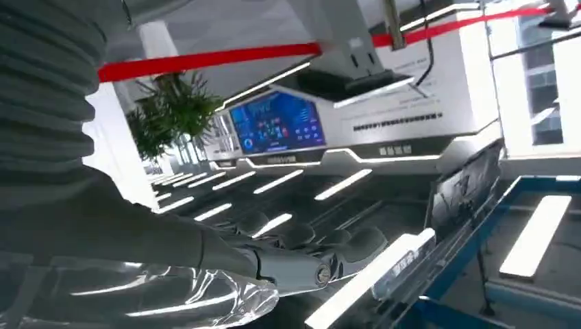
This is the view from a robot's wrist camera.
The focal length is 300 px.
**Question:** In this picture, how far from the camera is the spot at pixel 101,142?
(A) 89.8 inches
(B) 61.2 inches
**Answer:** B

